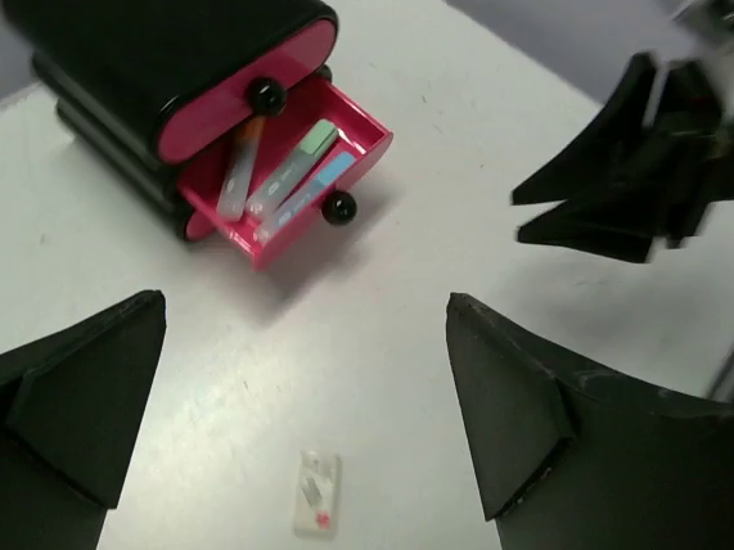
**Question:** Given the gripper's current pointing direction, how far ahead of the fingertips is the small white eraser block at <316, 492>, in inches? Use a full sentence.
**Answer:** The remaining forward travel before the fingers are even with the small white eraser block at <316, 492> is 0.7 inches.

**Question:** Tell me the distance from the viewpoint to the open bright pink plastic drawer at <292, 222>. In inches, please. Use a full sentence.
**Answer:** The photo places the open bright pink plastic drawer at <292, 222> at a depth of 15.9 inches.

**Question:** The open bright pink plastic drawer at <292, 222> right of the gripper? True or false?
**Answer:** False.

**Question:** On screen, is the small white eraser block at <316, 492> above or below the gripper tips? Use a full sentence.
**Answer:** In the picture, the small white eraser block at <316, 492> is below the gripper tips.

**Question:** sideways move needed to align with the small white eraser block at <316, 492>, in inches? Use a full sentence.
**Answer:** The left/right gap between the gripper fingers and the small white eraser block at <316, 492> measures 0.1 inches to the right.

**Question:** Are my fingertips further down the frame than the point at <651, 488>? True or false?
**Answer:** False.

